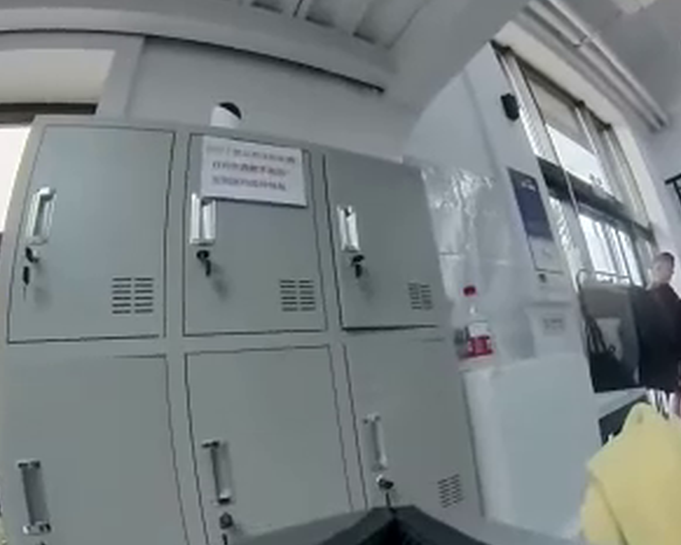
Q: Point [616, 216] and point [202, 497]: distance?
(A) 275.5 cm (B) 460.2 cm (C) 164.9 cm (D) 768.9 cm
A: B
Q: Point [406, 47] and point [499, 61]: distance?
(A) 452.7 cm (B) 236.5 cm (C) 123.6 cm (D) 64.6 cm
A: B
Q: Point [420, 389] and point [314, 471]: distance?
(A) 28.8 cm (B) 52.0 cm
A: A
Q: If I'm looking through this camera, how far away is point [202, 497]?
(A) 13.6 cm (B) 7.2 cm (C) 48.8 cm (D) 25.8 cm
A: C
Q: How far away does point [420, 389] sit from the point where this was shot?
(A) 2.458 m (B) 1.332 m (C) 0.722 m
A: C
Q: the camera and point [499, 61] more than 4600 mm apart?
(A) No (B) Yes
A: A
